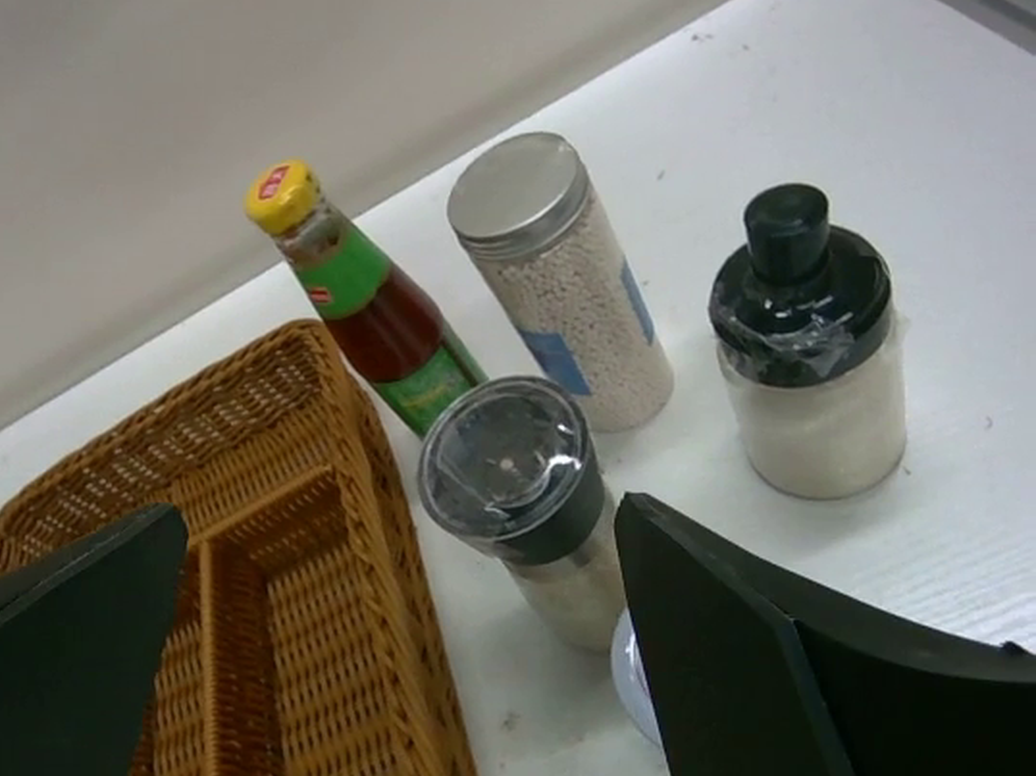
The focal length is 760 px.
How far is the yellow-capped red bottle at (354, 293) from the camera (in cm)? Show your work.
Actual size: about 4.0 cm
Opposite edges: (324, 320), (391, 262)
Size in the image = sqrt((391 - 324)^2 + (320 - 262)^2) = 89 px
Distance = focal length * actual size / size in the image = 760 * 4.0 / 89 = 34.2 cm
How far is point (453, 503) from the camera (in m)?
0.257
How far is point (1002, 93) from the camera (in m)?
0.392
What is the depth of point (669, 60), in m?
0.540
